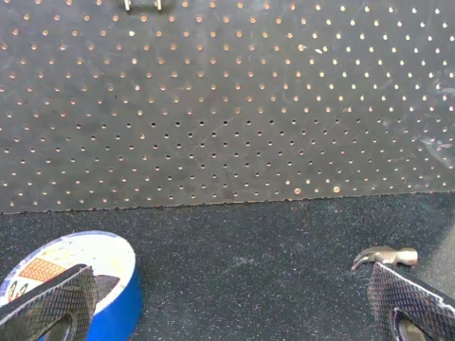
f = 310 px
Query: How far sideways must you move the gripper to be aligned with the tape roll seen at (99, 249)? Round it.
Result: 12 centimetres left
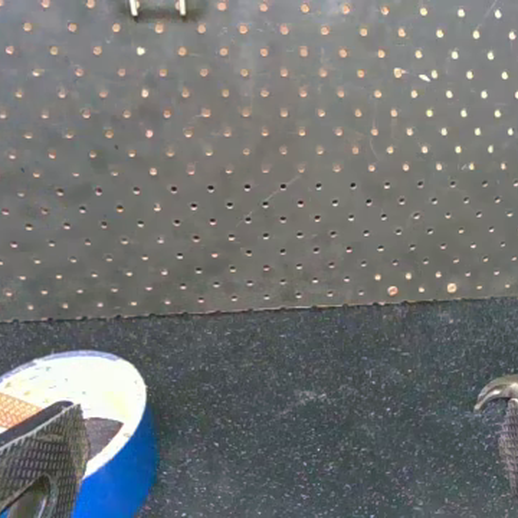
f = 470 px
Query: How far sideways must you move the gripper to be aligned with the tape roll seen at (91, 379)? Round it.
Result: 12 centimetres left
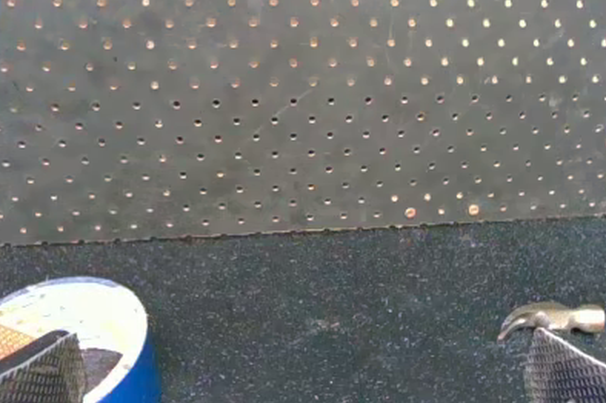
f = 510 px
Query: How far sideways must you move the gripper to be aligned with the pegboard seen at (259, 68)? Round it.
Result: 4 centimetres left
